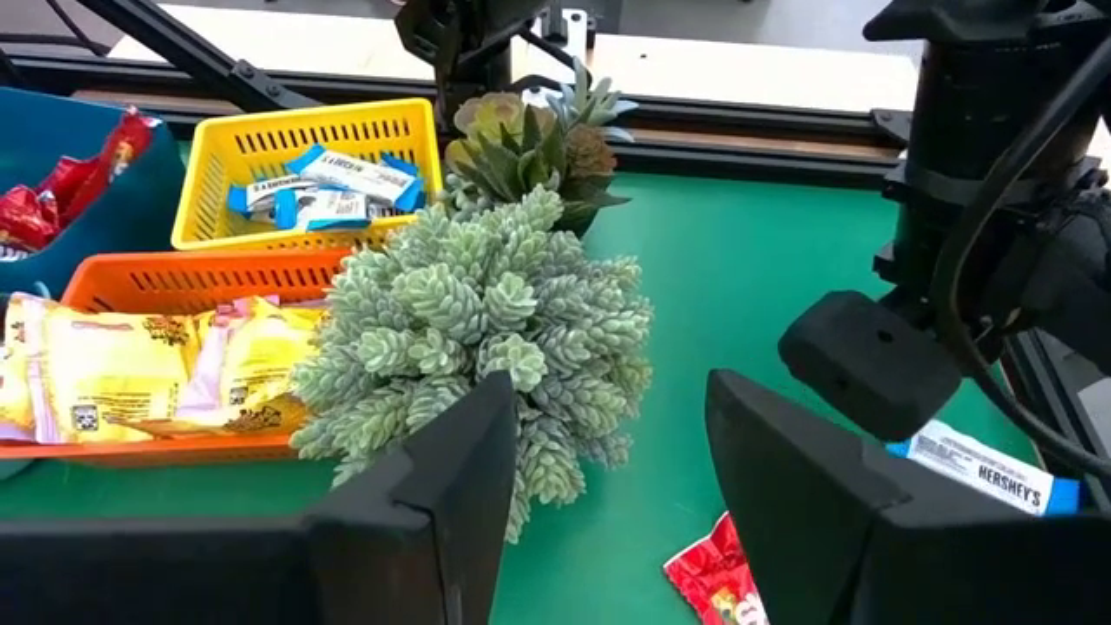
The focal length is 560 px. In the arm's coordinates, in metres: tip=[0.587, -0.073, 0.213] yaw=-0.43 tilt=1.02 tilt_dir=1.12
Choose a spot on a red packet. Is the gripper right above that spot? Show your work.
Red packet: pixel (719, 587)
Where the gripper would land: (559, 607)
Offset right in the picture ≈ 0.077 m
Offset up in the picture ≈ 0.009 m
Picture right, in the arm's axes = (cos(yaw), sin(yaw)) = (cos(-0.43), sin(-0.43)) = (0.909, -0.417)
Picture up, in the arm's axes = (-sin(yaw), cos(yaw)) = (0.417, 0.909)
Move = offset right * picture right + offset up * picture up = 0.077 * (0.909, -0.417) + 0.009 * (0.417, 0.909) = (0.074, -0.024) m
New position = tip + move = (0.587, -0.073) + (0.074, -0.024) = (0.661, -0.097) m
Distance to move = sqrt(0.074^2 + (-0.024)^2) = 0.078 m
Lined up (within 0.02 m)? 0.078 >= 0.02, so no
